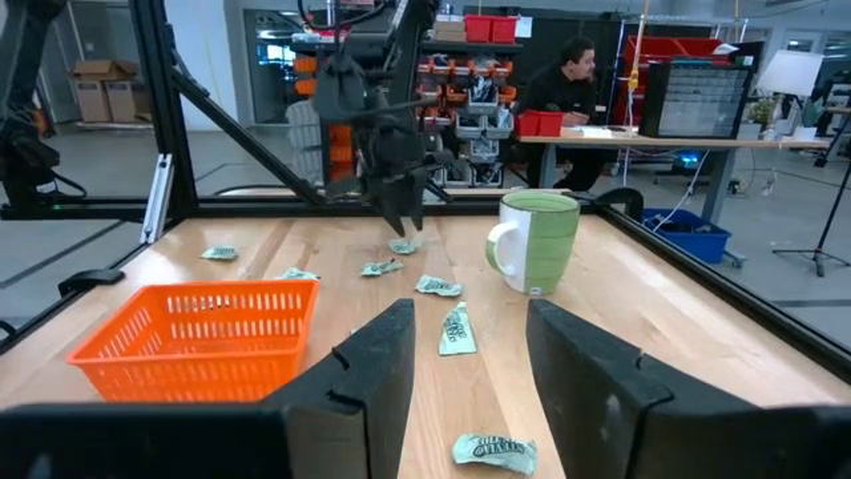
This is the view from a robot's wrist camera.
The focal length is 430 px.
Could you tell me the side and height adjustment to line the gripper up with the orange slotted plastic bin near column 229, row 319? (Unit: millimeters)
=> Left 190 mm, then down 145 mm
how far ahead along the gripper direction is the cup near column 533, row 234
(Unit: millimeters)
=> 333 mm
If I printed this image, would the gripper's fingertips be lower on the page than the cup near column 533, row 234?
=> Yes
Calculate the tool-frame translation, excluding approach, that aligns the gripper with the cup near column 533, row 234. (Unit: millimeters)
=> Right 101 mm, then down 95 mm
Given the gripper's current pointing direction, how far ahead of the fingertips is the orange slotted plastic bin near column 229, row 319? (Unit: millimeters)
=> 243 mm
